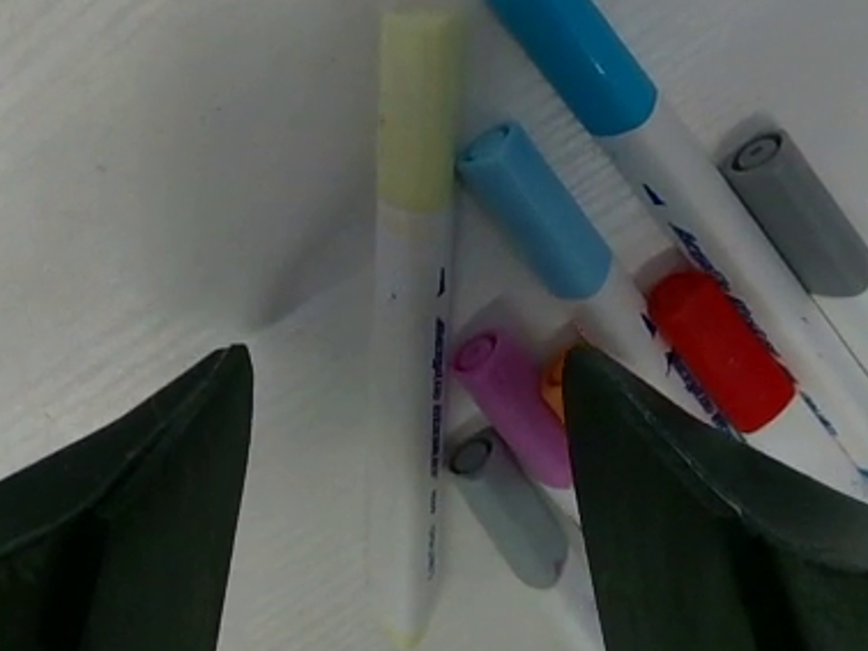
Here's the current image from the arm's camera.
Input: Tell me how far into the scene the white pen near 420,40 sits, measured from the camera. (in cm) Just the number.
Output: 13.7
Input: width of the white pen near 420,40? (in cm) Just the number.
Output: 1.3
